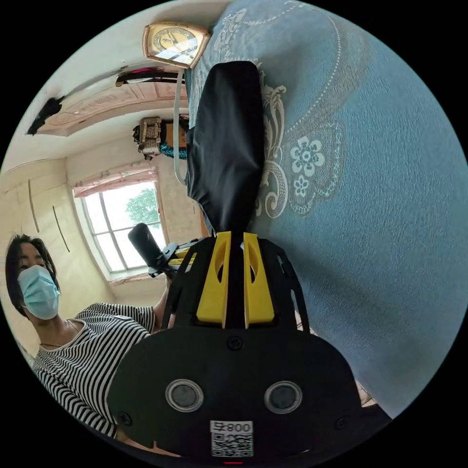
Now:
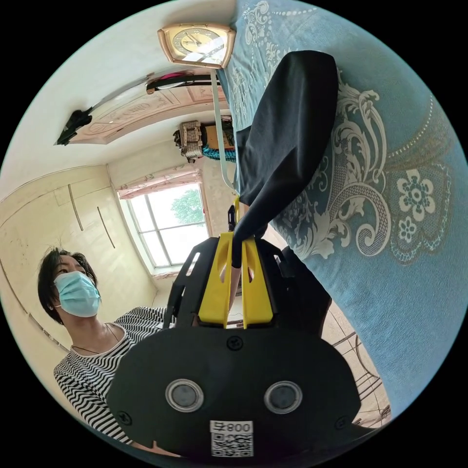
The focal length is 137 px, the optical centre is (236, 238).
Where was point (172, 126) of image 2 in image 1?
[133, 120]
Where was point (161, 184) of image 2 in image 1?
[116, 181]
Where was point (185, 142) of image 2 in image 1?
[144, 138]
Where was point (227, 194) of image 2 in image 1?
[182, 193]
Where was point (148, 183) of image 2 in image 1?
[104, 180]
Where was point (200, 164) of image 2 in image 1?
[156, 162]
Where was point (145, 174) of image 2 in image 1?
[100, 170]
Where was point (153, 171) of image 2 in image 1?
[109, 168]
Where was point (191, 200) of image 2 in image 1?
[147, 200]
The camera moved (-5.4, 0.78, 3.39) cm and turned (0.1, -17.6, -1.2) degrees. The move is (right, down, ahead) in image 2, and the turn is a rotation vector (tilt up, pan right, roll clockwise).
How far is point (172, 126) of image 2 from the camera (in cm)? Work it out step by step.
Match in image 1: (133, 120)
Lens distortion: too large to triangulate
Depth ~ 190.6 cm
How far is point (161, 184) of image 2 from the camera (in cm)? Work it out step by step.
Match in image 1: (116, 181)
Lens distortion: too large to triangulate
Depth ~ 319.1 cm
